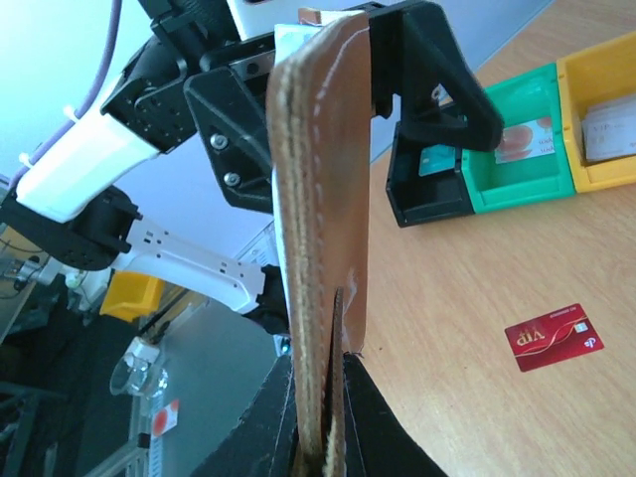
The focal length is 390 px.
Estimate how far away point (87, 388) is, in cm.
312.9
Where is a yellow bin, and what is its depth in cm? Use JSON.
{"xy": [133, 295], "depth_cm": 99.2}
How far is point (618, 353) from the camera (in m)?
0.386
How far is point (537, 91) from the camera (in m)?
0.541
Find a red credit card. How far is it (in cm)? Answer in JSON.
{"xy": [561, 335], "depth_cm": 42.4}
